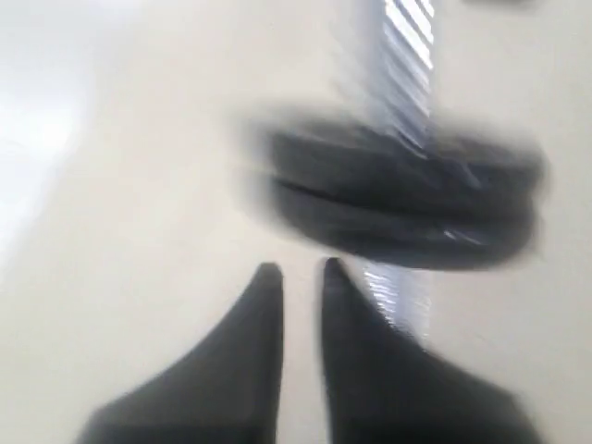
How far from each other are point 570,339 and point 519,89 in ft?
0.400

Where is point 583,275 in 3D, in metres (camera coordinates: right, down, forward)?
(0.128, 0.033, 0.203)

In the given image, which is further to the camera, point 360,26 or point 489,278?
point 360,26

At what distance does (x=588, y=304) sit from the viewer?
0.657 feet

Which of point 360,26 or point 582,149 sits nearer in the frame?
point 582,149

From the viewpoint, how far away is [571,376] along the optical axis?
199 millimetres

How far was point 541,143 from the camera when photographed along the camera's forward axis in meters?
0.223

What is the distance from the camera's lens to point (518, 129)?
0.230 meters

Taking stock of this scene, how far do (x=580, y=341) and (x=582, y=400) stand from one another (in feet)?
0.081

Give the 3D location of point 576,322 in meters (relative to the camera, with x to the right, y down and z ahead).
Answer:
(0.124, 0.053, 0.201)

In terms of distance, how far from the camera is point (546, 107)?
8.86 inches

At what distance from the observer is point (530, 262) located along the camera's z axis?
0.215 metres

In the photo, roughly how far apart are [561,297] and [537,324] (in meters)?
0.016

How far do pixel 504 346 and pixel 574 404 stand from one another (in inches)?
1.36

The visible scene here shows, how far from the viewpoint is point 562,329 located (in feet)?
0.667

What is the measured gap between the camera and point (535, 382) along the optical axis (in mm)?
204

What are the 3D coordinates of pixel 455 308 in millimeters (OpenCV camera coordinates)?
(80, 54, 228)

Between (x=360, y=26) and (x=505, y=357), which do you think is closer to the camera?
(x=505, y=357)

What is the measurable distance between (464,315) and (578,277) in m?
0.052

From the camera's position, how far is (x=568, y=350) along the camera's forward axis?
20.1cm

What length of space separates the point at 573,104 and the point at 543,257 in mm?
74
